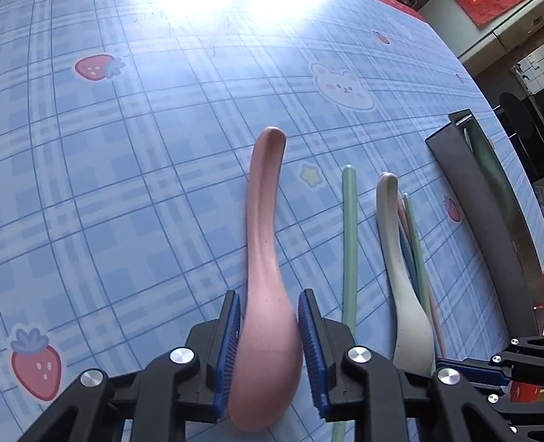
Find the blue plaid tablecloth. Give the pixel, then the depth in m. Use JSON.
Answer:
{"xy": [76, 184], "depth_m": 0.114}

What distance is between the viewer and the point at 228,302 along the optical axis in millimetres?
108

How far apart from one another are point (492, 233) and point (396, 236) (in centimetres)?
14.6

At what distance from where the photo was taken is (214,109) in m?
0.16

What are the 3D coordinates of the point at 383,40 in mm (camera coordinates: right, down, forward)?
(152, -245, 329)

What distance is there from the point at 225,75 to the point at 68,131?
104 mm

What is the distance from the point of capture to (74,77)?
127mm

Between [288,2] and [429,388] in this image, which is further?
[288,2]

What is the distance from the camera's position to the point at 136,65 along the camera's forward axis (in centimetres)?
14.9

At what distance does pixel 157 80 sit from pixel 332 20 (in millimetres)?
242

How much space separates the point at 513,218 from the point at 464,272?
13.9 cm

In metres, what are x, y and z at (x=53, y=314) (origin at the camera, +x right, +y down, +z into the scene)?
(-0.089, 0.037, 0.092)

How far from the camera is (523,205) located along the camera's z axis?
408 mm

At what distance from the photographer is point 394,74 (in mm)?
296

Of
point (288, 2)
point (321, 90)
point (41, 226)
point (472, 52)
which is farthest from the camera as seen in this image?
point (472, 52)

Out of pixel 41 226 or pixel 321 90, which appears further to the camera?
pixel 321 90

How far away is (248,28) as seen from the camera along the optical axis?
8.12 inches

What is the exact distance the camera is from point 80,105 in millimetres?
125
